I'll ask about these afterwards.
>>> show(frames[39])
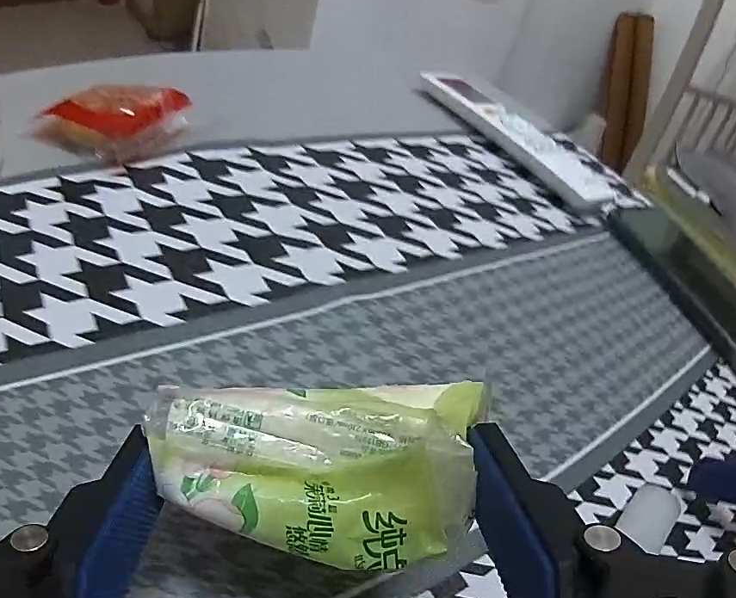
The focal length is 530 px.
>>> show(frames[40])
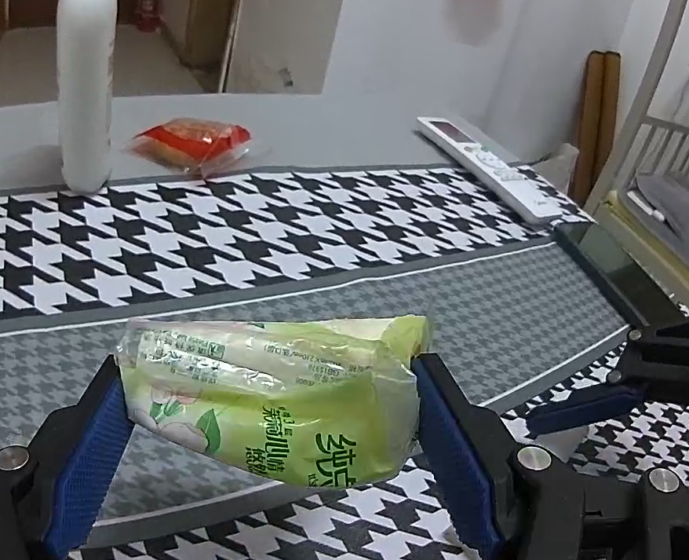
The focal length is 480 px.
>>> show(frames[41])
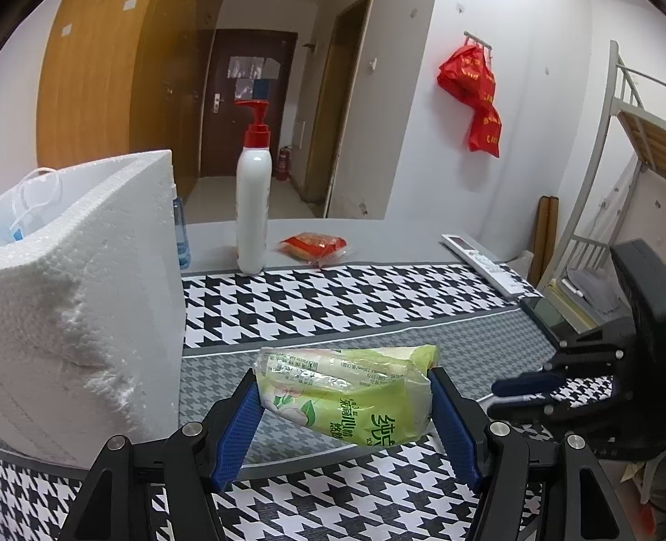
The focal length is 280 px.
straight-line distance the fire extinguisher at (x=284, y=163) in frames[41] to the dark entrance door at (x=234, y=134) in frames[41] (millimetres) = 781
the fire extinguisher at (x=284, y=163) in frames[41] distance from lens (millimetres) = 3479
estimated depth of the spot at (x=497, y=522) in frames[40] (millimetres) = 70
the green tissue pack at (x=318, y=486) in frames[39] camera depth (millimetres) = 103
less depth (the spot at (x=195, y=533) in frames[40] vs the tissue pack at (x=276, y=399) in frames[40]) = tissue pack at (x=276, y=399) in frames[40]
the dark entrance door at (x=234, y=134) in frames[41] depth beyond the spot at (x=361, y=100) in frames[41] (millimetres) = 1589
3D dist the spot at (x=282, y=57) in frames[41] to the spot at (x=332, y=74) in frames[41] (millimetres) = 1237
